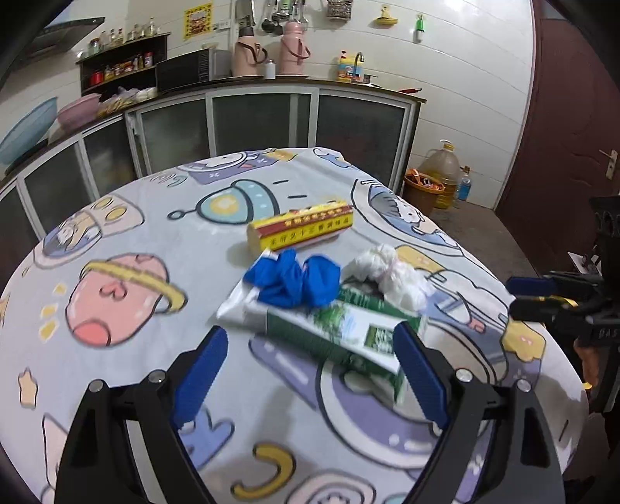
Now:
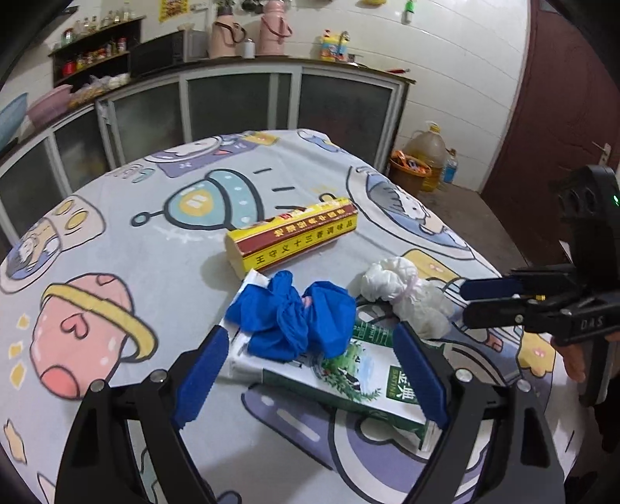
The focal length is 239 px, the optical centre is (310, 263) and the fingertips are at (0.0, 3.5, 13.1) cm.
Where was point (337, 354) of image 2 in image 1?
[324, 303]
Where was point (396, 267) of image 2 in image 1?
[379, 251]
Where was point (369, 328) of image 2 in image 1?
[353, 293]
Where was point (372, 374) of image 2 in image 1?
[354, 328]
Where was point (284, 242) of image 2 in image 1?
[292, 231]
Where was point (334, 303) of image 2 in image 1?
[324, 268]
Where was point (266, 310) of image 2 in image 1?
[274, 271]
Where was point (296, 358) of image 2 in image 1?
[293, 306]
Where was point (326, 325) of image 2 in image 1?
[316, 281]
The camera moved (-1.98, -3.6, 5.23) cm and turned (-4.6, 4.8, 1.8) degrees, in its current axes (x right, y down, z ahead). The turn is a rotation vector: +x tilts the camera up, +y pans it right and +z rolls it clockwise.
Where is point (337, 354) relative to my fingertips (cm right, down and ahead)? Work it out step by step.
In image 1: (324, 303)
Lens distortion: small
Without the rotation = (324, 303) rotated by (4.6, -4.8, -1.8) degrees = (305, 283)
Shift in y = 283 − 354 = -71 px
Pixels from centre = 283 − 263 = 20 px
Depth = (focal length × move down − pixels from centre × move ahead) / shift = (239 × (-3.6) − 20 × 5.23) / (-71) = (-860.4 − 104.6) / (-71) = -965 / (-71) = 13.6 cm
Right of the camera ≈ 1.6 cm
Down from the camera ≈ 5.5 cm
Offset = (right, down, depth) − fingertips = (1.6, 5.5, 13.6) − (0.0, 3.5, 13.1) = (1.6, 2.0, 0.5) cm
Would the fingertips close on that exact spot? no
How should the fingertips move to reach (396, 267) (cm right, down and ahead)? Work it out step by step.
In image 1: (379, 251)
Lens distortion: small
Without the rotation = (379, 251) rotated by (4.6, -4.8, -1.8) degrees = (357, 230)
Shift in x = 357 − 396 = -39 px
Pixels from centre = 357 − 310 = 47 px
Depth = (focal length × move right − pixels from centre × move ahead) / shift = (239 × (-1.98) − 47 × 5.23) / (-39) = (-473.22 − 245.81) / (-39) = -719.03 / (-39) = 18.4 cm
Right of the camera ≈ 6.9 cm
Down from the camera ≈ 0.3 cm
Offset = (right, down, depth) − fingertips = (6.9, 0.3, 18.4) − (0.0, 3.5, 13.1) = (6.9, -3.2, 5.3) cm
Would the fingertips close on that exact spot? no
